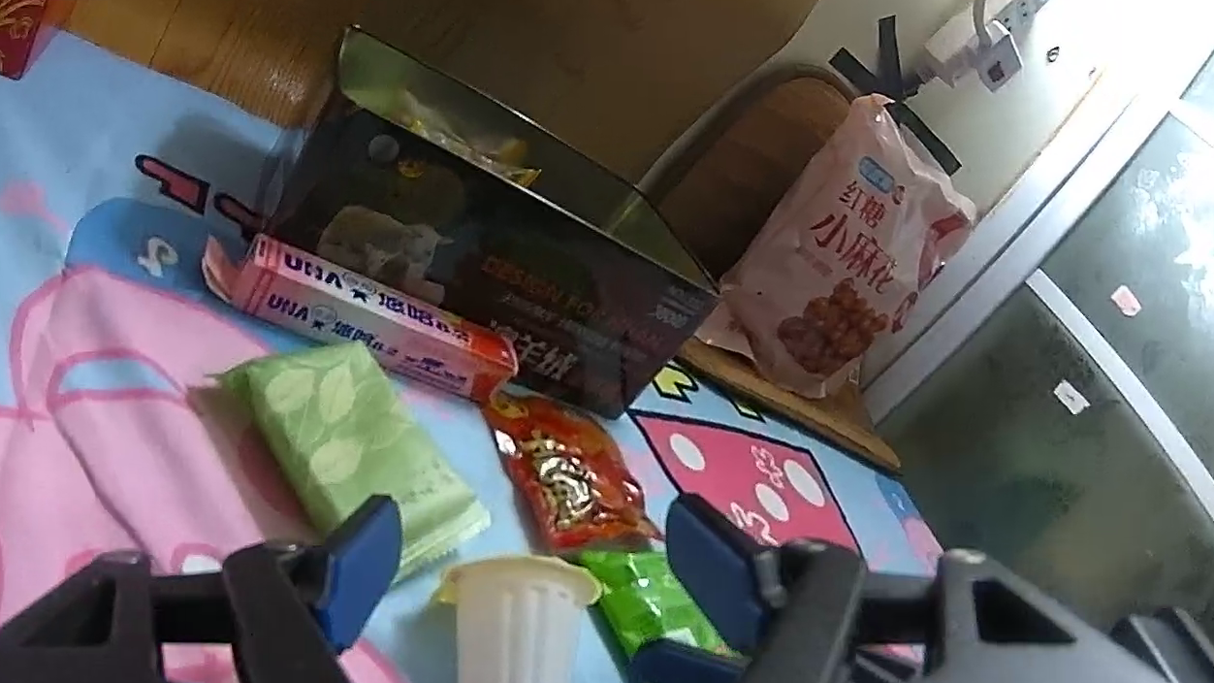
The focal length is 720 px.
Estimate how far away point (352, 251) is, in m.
0.272
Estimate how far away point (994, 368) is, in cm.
67.2
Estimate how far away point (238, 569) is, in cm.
8.6
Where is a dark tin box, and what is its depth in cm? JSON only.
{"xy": [566, 264], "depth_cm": 30.1}
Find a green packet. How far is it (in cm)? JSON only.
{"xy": [340, 430], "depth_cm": 21.3}
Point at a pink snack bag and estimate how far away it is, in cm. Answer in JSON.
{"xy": [868, 224], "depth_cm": 50.5}
